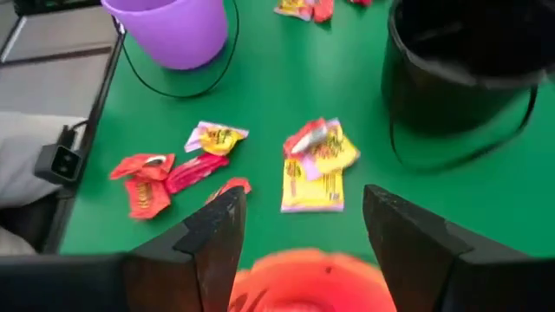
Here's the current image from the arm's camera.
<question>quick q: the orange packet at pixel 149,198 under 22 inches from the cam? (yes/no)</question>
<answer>Yes</answer>
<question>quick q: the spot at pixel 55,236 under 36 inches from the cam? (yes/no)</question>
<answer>Yes</answer>
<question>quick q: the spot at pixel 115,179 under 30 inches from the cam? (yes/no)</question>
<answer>Yes</answer>
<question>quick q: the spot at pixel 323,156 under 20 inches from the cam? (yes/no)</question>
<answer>Yes</answer>
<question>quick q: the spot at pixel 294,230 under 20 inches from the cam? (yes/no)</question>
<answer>Yes</answer>
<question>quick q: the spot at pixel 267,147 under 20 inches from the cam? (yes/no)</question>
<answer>Yes</answer>
